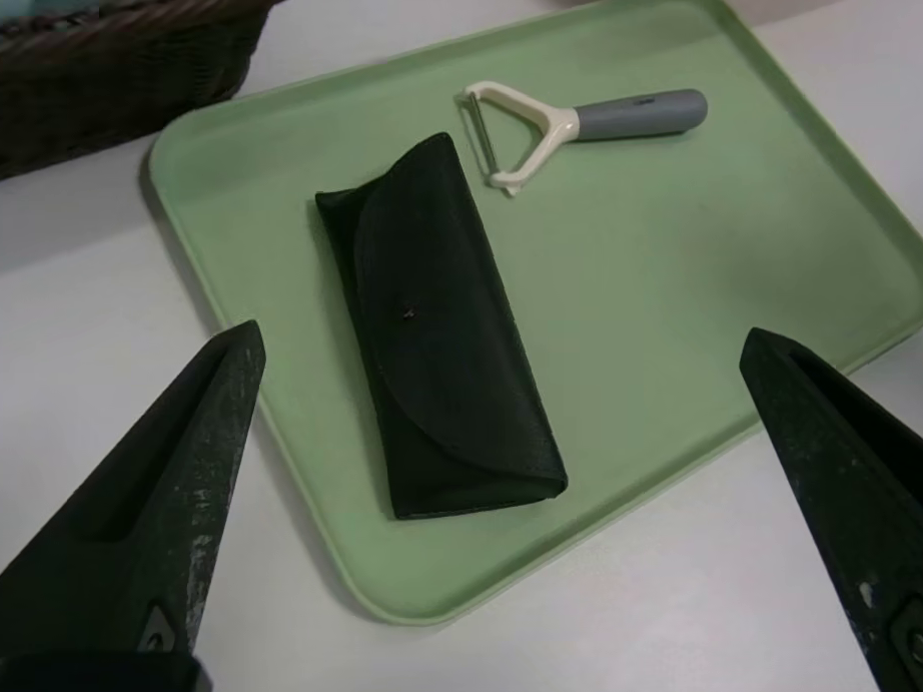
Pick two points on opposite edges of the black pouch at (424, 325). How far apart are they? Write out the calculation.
True span ≈ 15.5 cm
Endpoints: (375, 178), (485, 510)
Span in the image = √((485 - 375)² + (510 - 178)²) = 350 px
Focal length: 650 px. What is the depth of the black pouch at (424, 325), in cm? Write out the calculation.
Depth = focal length × true span / span in the image = 650 × 15.5 / 350 = 28.8 cm
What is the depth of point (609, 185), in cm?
36.0
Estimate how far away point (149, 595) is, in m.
0.073
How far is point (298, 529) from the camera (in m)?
0.266
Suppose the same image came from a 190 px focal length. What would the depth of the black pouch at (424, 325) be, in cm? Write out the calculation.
Depth = focal length × true span / span in the image = 190 × 15.5 / 350 = 8.4 cm
